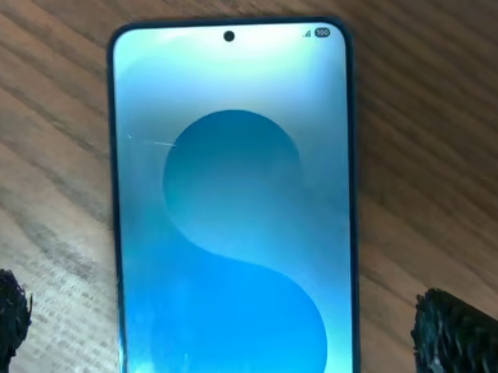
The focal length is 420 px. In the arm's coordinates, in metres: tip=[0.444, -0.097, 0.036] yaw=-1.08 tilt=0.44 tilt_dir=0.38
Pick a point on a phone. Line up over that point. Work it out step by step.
Phone: pixel (232, 87)
Spot straight below the gripper: (210, 272)
Error right in the picture: about 0.006 m
Error up in the picture: about 0.057 m
Picture right, in the arm's axes = (cos(yaw), sin(yaw)) = (cos(-1.08), sin(-1.08)) = (0.471, -0.882)
Picture up, in the arm's axes = (-sin(yaw), cos(yaw)) = (0.882, 0.471)
Move = error right * picture right + error up * picture up = 0.006 * (0.471, -0.882) + 0.057 * (0.882, 0.471) = (0.053, 0.022) m
Goal = tip + move = (0.444, -0.097) + (0.053, 0.022) = (0.497, -0.075) m
Distance to move = sqrt(0.053^2 + 0.022^2) = 0.057 m
Lined up before the move (within 0.02 m)? 0.057 >= 0.02, so no
